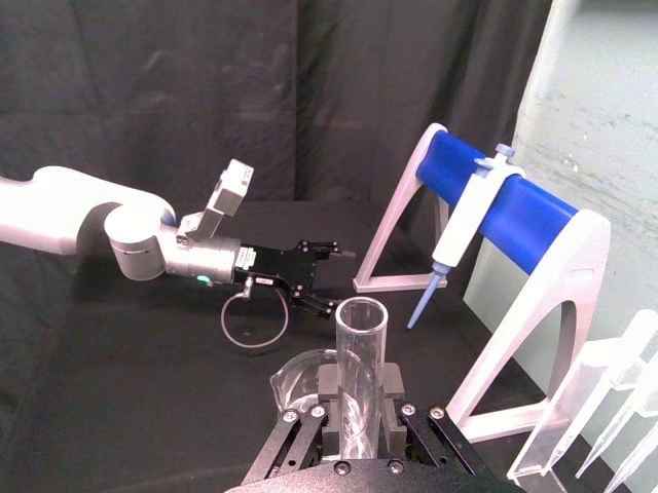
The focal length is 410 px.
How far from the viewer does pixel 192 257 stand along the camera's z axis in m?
0.47

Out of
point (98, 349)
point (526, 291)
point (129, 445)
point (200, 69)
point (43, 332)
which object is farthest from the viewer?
point (43, 332)

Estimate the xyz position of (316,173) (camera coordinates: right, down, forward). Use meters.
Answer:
(-0.028, -0.172, 0.937)

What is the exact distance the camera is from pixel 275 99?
808 mm

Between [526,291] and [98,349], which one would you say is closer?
[526,291]

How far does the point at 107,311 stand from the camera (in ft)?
1.84

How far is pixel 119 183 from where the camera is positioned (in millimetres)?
830

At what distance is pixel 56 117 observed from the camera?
743 mm

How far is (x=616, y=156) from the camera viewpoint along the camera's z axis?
695 mm

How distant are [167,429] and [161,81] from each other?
612 millimetres

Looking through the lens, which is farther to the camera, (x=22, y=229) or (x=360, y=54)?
(x=360, y=54)

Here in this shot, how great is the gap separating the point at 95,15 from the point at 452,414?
0.81 metres

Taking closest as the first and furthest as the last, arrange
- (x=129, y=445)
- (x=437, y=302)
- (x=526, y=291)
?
(x=526, y=291)
(x=129, y=445)
(x=437, y=302)

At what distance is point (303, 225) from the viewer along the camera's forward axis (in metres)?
0.85

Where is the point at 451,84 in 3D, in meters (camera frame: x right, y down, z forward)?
(0.264, -0.347, 0.859)

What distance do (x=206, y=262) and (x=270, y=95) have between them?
0.46 meters

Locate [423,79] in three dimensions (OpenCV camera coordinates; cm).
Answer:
(19.9, -35.3, 84.7)

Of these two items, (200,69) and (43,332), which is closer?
(200,69)

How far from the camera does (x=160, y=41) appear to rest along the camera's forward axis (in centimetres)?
71.2

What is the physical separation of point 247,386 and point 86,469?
17.2 centimetres

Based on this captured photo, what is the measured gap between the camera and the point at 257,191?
0.91 meters

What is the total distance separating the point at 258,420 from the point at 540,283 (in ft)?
1.04

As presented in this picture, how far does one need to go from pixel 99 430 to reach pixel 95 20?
2.133 feet
